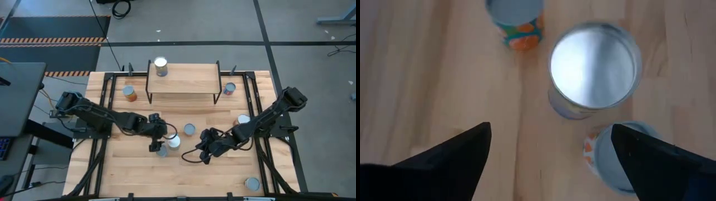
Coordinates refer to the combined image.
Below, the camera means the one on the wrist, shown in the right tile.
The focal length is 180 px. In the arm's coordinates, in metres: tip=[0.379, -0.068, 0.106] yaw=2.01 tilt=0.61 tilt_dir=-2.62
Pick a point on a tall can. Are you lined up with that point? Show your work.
Tall can: at (593, 70)
Spot straight below the gripper: (553, 141)
Gap right in the image ≈ 0.028 m
Gap up in the image ≈ 0.046 m
Image right, in the arm's axes = (cos(yaw), sin(yaw)) = (cos(2.01), sin(2.01)) = (-0.425, 0.905)
Image up, in the arm's axes = (-sin(yaw), cos(yaw)) = (-0.905, -0.425)
Move = gap right × image right + gap up × image up = 0.028 × (-0.425, 0.905) + 0.046 × (-0.905, -0.425) = (-0.054, 0.006) m
New position = tip + move = (0.379, -0.068) + (-0.054, 0.006) = (0.325, -0.062) m
Distance to move = √((-0.054)² + 0.006²) = 0.054 m
Lined up (within 0.02 m)? 0.054 ≥ 0.02, so no
